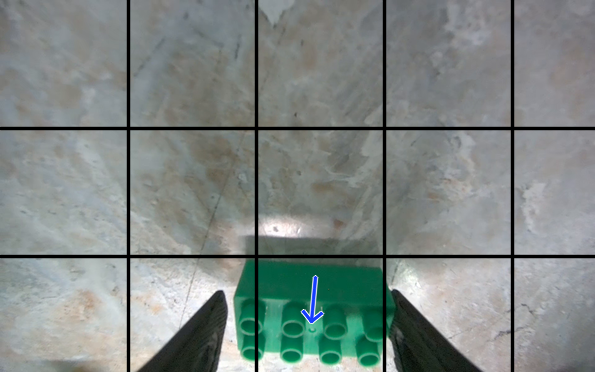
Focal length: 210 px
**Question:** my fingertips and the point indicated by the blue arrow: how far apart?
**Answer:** 12 mm

